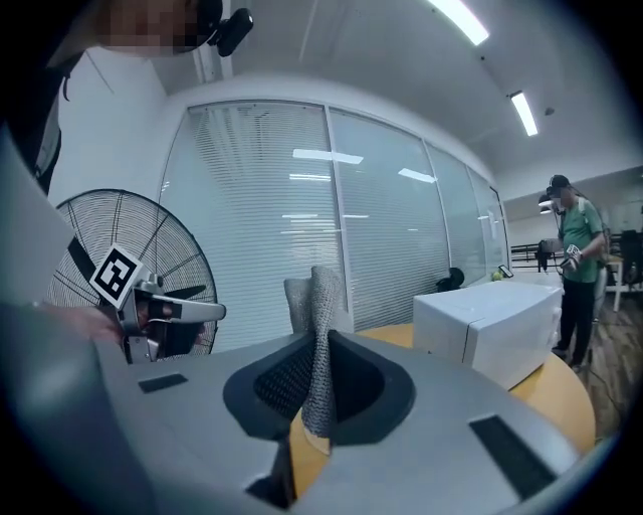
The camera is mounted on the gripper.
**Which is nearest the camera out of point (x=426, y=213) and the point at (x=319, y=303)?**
The point at (x=319, y=303)

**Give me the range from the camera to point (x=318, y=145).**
Approx. 89.0 centimetres

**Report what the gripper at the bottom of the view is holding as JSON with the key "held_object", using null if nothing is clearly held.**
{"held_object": null}

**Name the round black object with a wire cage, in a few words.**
A large electric fan

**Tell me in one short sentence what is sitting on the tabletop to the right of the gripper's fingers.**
It is a white box.

